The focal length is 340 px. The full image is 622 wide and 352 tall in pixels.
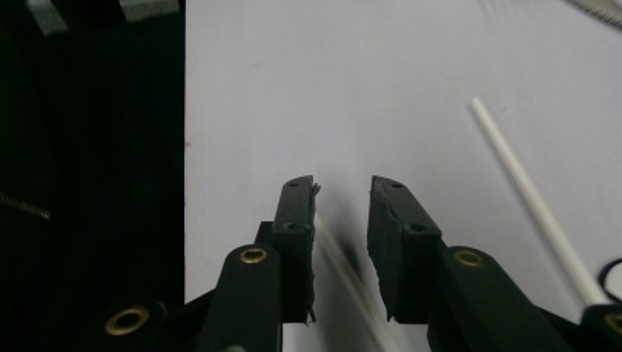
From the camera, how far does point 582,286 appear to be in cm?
11.0

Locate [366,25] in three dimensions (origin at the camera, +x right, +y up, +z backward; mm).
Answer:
(26, 71, -157)

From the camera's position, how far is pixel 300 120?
137 mm

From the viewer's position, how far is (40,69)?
196mm

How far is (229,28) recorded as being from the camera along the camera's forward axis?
0.158m

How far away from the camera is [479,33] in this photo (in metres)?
0.153

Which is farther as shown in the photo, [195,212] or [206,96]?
[206,96]

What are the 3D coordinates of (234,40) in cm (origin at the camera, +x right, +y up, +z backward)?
(-3.6, 6.3, -15.6)

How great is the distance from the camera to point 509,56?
148mm

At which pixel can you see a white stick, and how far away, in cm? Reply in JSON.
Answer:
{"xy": [349, 278], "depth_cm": 11.2}

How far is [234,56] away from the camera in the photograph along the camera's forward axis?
0.152 metres

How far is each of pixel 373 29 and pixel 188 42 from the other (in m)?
0.087

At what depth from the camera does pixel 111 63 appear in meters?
0.199

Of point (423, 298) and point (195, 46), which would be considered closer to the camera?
point (423, 298)

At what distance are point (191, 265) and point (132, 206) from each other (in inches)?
2.81

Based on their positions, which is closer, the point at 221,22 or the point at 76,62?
the point at 221,22

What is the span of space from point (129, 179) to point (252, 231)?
3.56 inches

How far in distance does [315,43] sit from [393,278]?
117 mm
